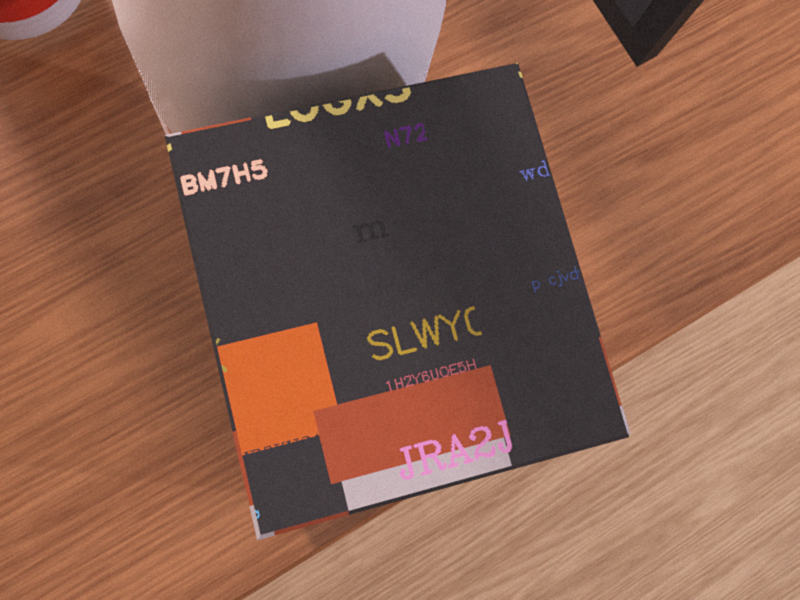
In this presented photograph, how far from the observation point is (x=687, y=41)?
0.414 meters

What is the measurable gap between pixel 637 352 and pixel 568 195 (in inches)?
3.03

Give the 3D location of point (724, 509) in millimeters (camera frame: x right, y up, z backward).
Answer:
(467, -301, -1242)

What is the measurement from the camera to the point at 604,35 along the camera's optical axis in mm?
410

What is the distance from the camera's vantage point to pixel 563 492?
1223 mm

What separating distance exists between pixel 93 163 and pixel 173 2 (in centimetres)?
22.2

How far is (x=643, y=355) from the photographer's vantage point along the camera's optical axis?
50.12 inches

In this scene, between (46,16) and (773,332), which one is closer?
(46,16)

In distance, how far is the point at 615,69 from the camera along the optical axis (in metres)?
0.407

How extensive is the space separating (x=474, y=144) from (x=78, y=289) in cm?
24.5

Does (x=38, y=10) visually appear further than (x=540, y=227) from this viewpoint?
Yes

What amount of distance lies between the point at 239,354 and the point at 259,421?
1.3cm

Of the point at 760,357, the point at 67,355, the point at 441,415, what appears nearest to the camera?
the point at 441,415

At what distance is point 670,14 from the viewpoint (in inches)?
9.71

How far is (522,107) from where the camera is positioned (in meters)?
0.173

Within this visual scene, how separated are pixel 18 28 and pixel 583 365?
31.5 cm

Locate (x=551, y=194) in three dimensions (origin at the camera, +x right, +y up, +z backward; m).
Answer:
(0.030, 0.021, -0.170)

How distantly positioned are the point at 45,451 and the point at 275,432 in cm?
23.1

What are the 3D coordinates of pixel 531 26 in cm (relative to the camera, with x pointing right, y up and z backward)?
(6.2, 12.9, -40.7)

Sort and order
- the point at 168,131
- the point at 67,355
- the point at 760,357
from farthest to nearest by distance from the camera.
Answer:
the point at 760,357 > the point at 67,355 > the point at 168,131

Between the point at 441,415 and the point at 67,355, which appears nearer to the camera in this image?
the point at 441,415

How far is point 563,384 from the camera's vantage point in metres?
0.163

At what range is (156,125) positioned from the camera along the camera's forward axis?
379 mm
